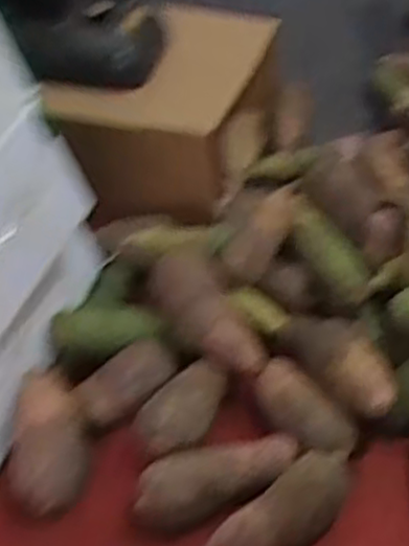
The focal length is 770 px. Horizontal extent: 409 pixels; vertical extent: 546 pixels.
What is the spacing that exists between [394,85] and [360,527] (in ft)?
2.77

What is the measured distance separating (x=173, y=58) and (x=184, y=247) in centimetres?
49.4

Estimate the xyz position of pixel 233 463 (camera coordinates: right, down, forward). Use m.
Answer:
(0.030, 0.196, 0.777)

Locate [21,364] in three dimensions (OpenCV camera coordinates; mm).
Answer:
(-198, 102, 869)

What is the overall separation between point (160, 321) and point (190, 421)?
0.16m

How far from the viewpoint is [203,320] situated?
0.91 meters

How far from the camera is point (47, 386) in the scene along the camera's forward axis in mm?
860

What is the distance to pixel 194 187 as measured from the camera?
44.68 inches

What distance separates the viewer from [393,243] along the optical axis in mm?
950

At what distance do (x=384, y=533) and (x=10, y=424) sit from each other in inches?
16.29

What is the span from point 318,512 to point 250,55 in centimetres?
85.3

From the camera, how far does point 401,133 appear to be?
1.20 metres

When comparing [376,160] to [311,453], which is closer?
[311,453]

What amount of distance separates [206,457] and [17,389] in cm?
23.0

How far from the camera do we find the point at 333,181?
1.03m

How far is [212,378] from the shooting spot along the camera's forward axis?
876 mm

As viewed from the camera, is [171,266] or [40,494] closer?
[40,494]

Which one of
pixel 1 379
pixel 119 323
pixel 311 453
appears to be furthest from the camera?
pixel 119 323

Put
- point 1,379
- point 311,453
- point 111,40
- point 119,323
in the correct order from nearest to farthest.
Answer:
point 311,453
point 1,379
point 119,323
point 111,40

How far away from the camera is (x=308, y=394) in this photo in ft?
2.77

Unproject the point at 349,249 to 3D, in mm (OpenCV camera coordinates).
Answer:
(181, -29, 949)

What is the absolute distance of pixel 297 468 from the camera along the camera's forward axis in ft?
2.43

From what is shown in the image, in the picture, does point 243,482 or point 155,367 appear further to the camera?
point 155,367
